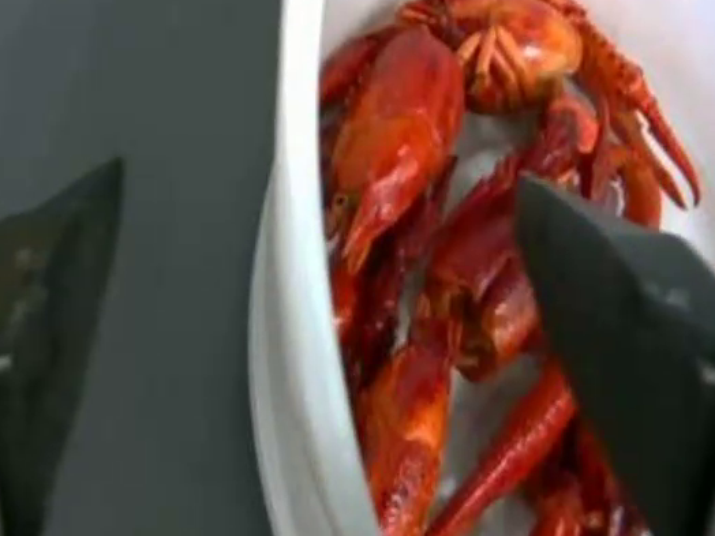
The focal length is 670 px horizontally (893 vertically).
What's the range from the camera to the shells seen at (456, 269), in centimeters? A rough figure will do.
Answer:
17 centimeters.
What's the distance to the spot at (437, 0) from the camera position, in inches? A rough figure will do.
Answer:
8 inches.
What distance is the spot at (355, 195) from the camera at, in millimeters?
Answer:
167 millimeters.
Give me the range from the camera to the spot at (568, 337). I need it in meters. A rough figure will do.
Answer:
0.13 meters.
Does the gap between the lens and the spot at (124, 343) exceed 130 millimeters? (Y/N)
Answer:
Y.
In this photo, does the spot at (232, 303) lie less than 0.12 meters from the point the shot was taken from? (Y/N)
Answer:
N.
